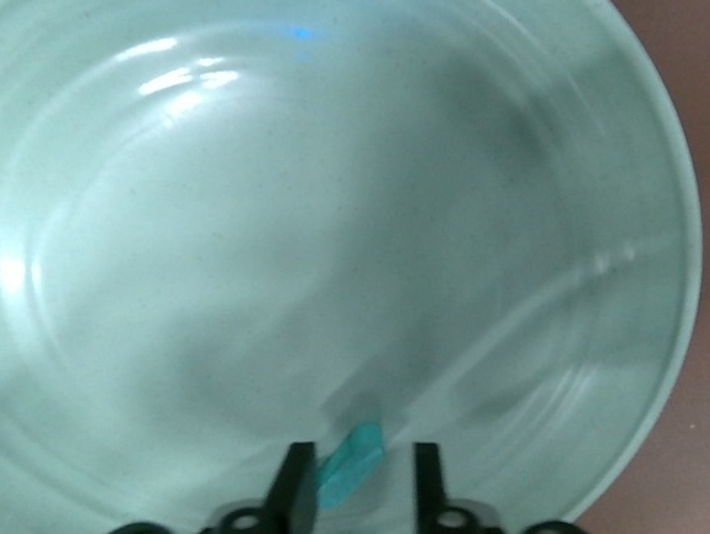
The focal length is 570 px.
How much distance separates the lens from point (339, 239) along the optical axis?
0.456 feet

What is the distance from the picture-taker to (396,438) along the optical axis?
16.4 centimetres

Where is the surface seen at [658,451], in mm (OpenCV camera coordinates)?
(101, 62, 182)

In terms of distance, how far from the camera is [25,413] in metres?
0.15

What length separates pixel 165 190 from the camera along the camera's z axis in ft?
0.43

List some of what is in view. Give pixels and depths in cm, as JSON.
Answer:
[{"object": "green plate", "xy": [221, 196], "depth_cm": 13.3}]

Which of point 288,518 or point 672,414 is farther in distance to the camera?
point 672,414

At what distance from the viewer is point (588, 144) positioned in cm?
12.0

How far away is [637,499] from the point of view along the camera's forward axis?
0.19 m

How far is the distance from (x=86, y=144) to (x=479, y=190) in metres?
0.09

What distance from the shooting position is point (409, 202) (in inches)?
5.32

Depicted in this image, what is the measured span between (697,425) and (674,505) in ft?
0.12

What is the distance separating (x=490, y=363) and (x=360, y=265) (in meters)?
0.05

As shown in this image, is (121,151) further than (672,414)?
No

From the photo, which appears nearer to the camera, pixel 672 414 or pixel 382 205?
pixel 382 205

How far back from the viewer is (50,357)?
14.8cm

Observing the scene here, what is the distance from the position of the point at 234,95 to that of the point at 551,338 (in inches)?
3.94

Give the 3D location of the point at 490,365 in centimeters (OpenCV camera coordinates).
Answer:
(3.8, 2.7, 15.6)
